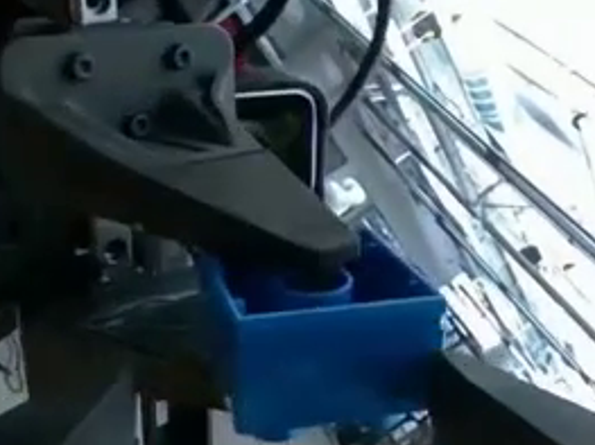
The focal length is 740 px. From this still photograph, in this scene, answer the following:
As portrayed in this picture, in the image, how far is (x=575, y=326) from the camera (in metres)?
4.314

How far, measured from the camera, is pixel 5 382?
2.645 m

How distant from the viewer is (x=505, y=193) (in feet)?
14.547

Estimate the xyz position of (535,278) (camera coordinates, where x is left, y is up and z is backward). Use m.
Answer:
(-1.364, -0.335, -4.433)

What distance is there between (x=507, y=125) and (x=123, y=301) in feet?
14.703

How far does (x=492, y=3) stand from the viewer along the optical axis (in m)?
4.248

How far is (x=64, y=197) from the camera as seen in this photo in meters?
0.145

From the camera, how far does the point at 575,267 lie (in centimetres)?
433.0

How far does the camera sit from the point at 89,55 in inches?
5.84

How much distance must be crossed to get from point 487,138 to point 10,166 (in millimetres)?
4438

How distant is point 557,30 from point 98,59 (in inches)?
165.39

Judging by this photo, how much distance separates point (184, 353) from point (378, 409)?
0.050 m

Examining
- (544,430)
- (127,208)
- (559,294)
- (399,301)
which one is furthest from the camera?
(559,294)

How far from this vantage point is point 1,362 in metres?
2.697

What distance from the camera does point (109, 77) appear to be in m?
0.150

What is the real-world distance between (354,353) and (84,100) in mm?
79

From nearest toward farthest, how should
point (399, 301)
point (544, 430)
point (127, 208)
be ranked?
point (544, 430) → point (399, 301) → point (127, 208)

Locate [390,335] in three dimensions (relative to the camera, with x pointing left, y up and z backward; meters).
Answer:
(-0.013, -0.016, -0.106)

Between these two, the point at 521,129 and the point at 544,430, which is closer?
the point at 544,430

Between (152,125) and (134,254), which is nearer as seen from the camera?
(152,125)

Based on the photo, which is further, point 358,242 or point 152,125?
point 152,125

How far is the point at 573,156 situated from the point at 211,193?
14.533 feet

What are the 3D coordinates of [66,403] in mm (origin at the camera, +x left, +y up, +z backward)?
(26, -21, -80)
